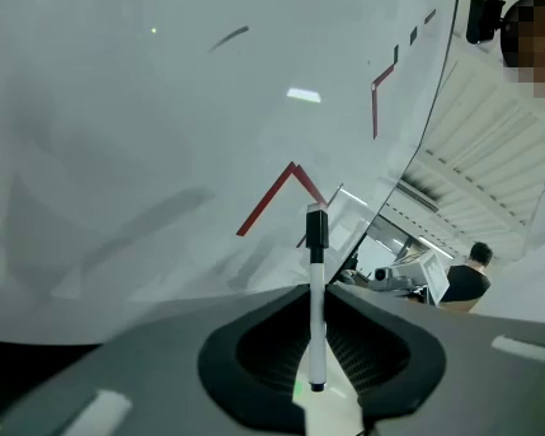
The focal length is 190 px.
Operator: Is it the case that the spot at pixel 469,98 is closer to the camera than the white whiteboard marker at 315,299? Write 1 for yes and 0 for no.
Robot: 0
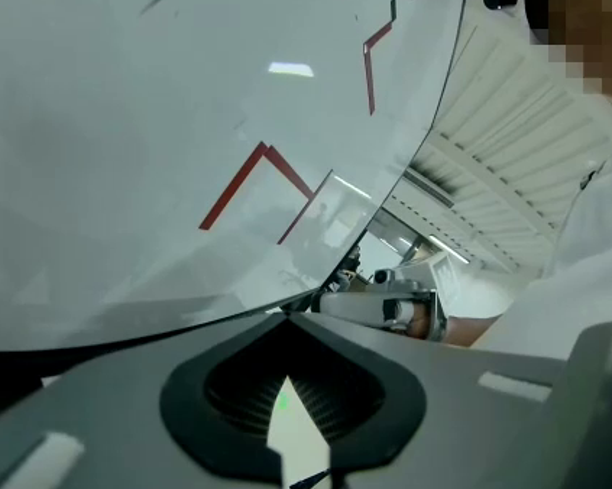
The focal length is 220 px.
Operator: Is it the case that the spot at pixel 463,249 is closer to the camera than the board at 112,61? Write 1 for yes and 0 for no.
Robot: 0
